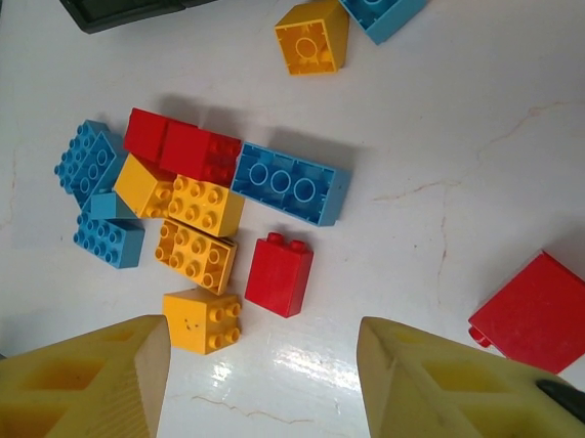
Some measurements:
Euclidean distance, fingertips → the red brick seen at (534, 314), in inches? Reply in plain English. -> My estimate: 4.5 in.
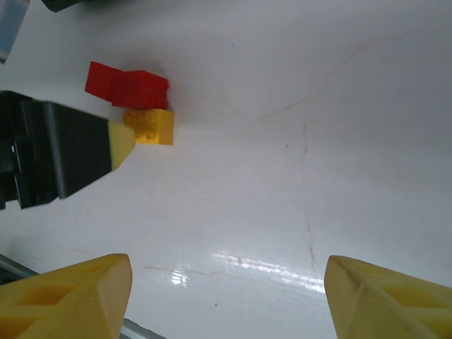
Euclidean distance, fingertips → the red legos seen at (127, 86), in inches? Reply in plain English. -> My estimate: 8.2 in.
